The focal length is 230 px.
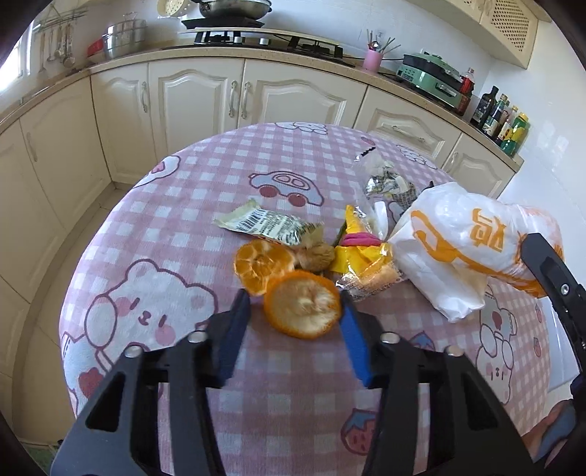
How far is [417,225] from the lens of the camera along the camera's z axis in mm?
113

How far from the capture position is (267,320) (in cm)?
12.3

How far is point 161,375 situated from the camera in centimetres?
6.1

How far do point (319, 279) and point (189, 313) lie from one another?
0.076m

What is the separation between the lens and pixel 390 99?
600 millimetres

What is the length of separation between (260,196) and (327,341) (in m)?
0.126

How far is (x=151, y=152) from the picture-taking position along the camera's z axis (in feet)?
2.855

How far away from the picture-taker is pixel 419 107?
0.595 meters

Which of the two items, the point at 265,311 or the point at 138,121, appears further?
the point at 138,121

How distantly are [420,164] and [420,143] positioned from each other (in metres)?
0.518

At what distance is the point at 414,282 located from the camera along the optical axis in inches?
5.77

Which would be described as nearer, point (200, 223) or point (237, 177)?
point (200, 223)

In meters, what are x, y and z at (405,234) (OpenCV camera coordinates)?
(0.069, -0.003, 0.126)

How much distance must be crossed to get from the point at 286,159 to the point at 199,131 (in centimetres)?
74.3

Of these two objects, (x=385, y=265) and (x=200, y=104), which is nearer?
(x=385, y=265)

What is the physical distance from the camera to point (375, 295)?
0.488ft

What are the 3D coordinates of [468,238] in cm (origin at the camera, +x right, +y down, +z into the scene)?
(8.5, 0.0, 8.4)
